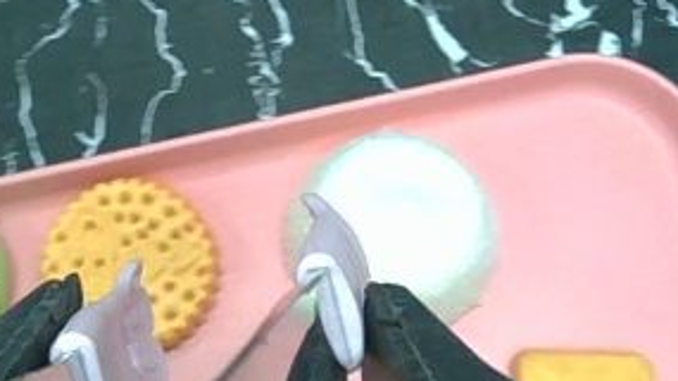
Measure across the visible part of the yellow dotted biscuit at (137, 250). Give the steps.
Physical span ≈ 4.6 cm
Edges: (67, 210), (214, 294)
Span in the image = √((214 - 67)² + (294 - 210)²) = 169 px
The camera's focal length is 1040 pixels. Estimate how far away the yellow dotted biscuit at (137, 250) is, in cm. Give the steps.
Distance = focal length × physical span / span in the image = 1040 × 4.6 / 169 = 28.3 cm
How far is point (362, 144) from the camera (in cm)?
27.0
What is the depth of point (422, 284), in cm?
26.0
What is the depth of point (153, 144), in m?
0.302
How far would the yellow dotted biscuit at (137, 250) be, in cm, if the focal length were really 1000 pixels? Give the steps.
Distance = focal length × physical span / span in the image = 1000 × 4.6 / 169 = 27.2 cm
